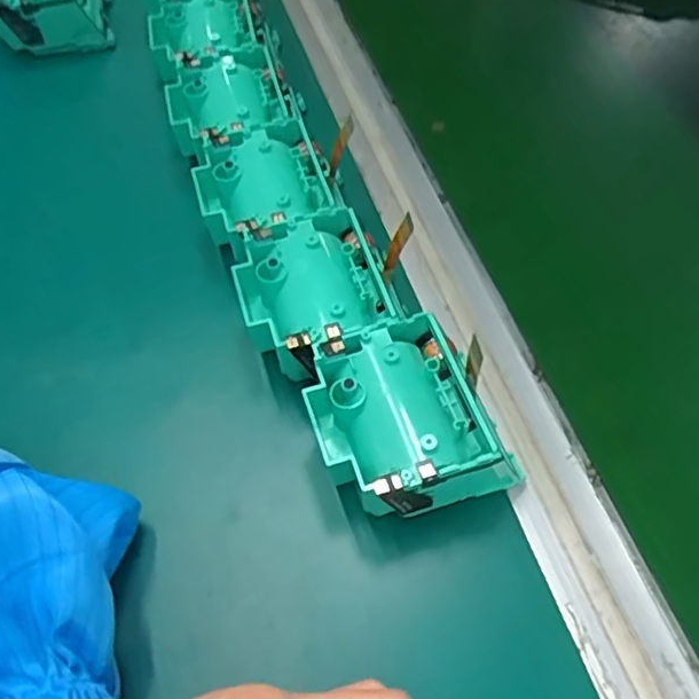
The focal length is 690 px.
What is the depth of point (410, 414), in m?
0.271
